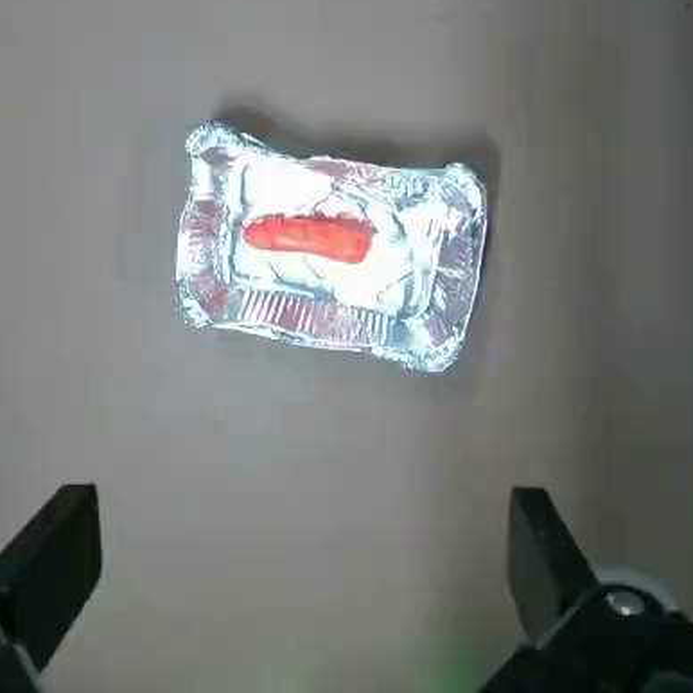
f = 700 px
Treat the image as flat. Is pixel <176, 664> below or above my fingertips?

below

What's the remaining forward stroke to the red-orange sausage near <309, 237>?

about 15 in

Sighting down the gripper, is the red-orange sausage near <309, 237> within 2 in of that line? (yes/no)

yes

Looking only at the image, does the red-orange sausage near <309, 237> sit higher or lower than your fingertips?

higher

